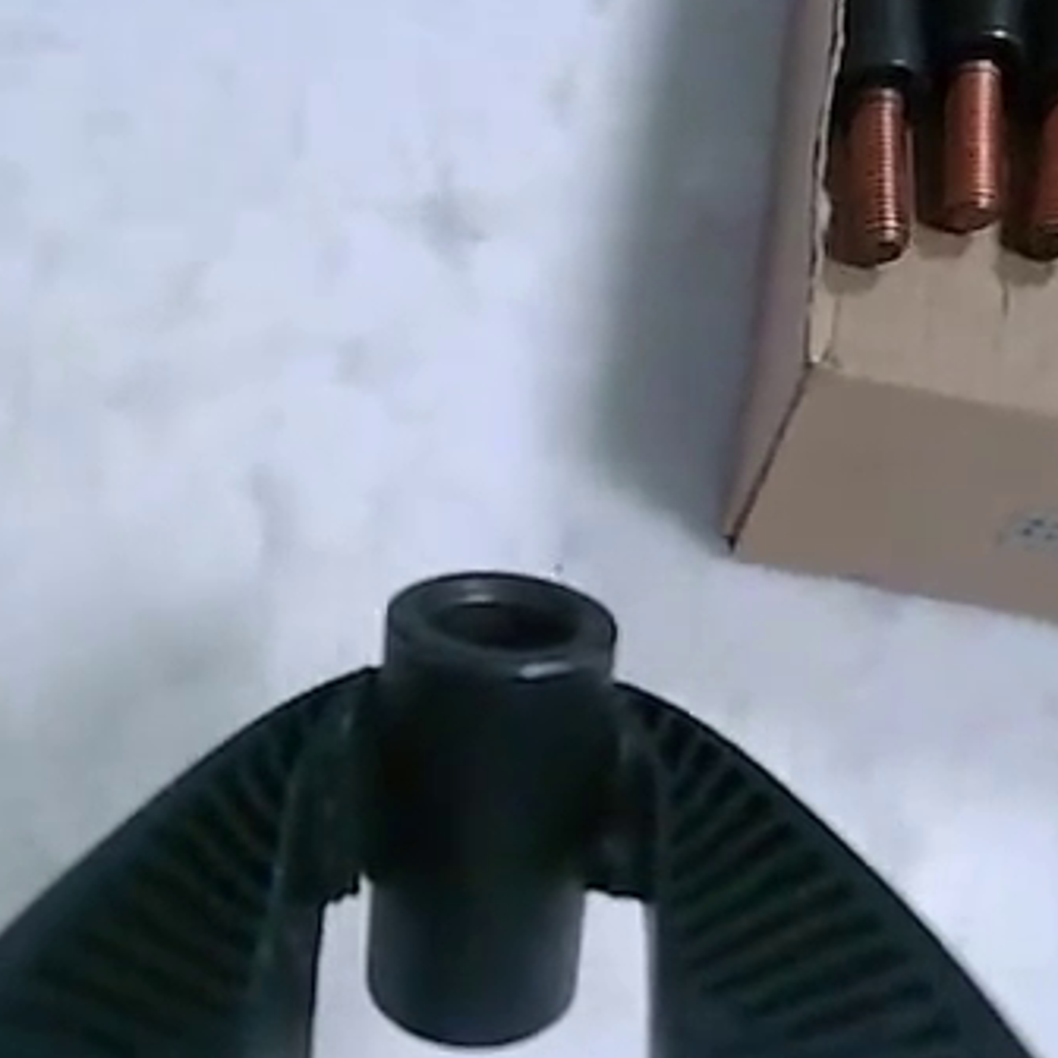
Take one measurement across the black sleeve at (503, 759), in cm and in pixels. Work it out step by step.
Actual size ~ 4.2 cm
Endpoints: (503, 574), (503, 1043)
Size in the image = 1043 - 574 = 469 px
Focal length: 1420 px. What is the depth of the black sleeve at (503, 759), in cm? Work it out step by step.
Distance from the camera = focal length * actual size / size in the image = 1420 * 4.2 / 469 = 12.7 cm
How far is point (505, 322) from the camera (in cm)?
23.2
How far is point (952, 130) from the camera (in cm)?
23.2
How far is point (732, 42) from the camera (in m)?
0.264
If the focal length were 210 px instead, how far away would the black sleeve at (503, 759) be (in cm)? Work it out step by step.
Distance from the camera = focal length * actual size / size in the image = 210 * 4.2 / 469 = 1.9 cm
